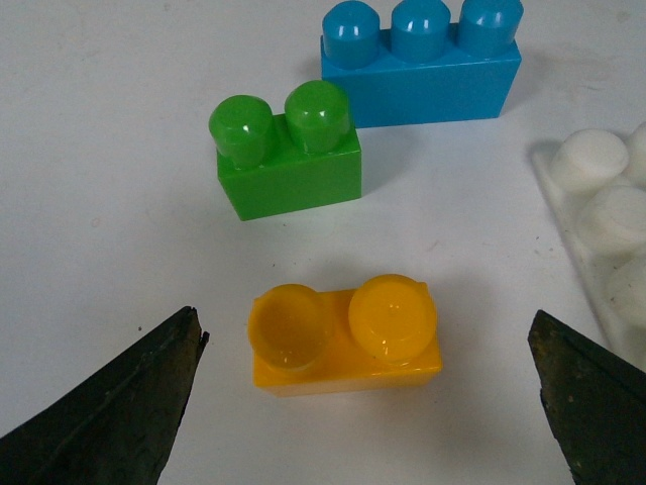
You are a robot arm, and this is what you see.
the surface at (x=124, y=225) distance from lens (inches) = 8
estimated 3D distance, the surface at (x=83, y=393) to the surface at (x=124, y=225) (inches) = 6
the surface at (x=388, y=269) distance to camera (inches) = 7
depth of the surface at (x=80, y=279) (inches) = 8
distance from camera to the surface at (x=83, y=393) (inches) = 3
farther object (the surface at (x=148, y=209) | the surface at (x=546, y=23)) = surface at (x=546, y=23)
real distance the surface at (x=148, y=209) to the surface at (x=152, y=34) (inches) = 6
